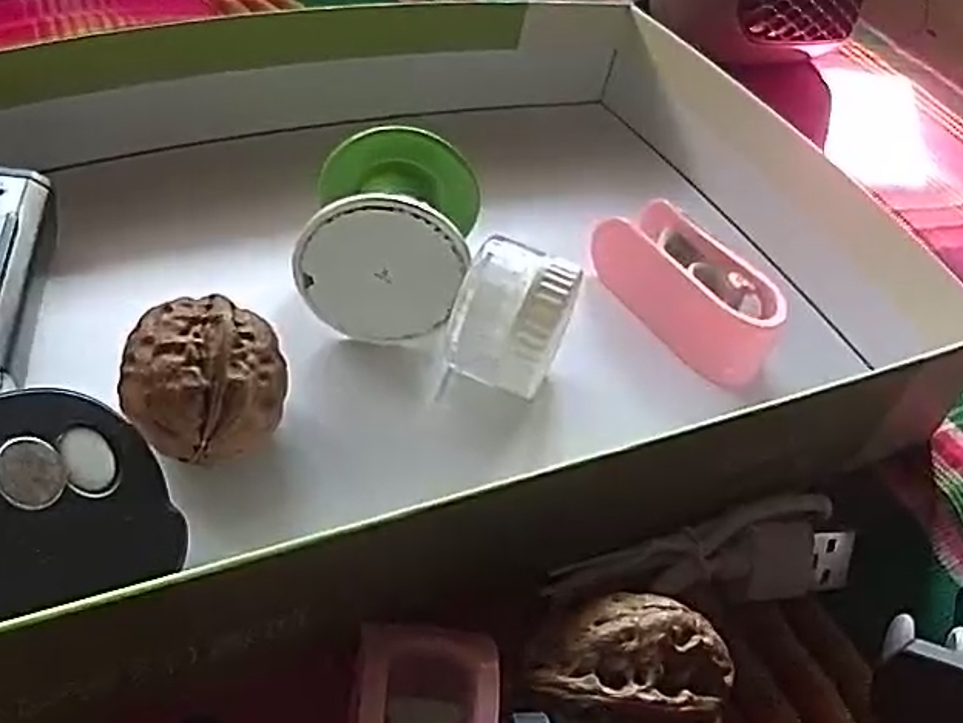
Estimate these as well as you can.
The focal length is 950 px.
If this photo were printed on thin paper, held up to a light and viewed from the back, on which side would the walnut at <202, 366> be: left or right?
Right.
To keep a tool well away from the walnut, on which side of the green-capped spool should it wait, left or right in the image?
Right.
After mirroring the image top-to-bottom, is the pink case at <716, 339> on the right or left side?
Right.
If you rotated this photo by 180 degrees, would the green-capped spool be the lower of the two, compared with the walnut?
Yes.
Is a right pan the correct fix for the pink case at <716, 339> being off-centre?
Yes.
